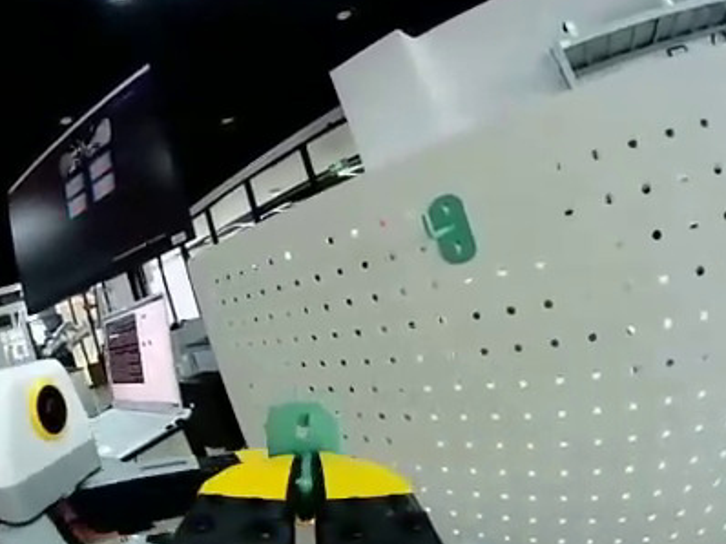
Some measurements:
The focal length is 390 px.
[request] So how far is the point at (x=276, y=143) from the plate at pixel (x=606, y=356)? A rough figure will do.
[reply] 4.25 m
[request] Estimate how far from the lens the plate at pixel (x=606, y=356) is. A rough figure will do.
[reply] 0.20 m
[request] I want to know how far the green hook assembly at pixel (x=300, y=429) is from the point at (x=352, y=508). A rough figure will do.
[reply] 0.05 m
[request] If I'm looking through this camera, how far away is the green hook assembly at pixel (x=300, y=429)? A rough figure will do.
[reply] 0.12 m
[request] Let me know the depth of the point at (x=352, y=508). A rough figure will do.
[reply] 0.07 m
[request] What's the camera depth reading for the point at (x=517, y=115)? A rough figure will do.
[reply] 0.21 m
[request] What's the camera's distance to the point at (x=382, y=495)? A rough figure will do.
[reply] 0.08 m
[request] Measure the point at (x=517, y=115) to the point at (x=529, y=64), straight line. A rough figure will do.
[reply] 2.60 m
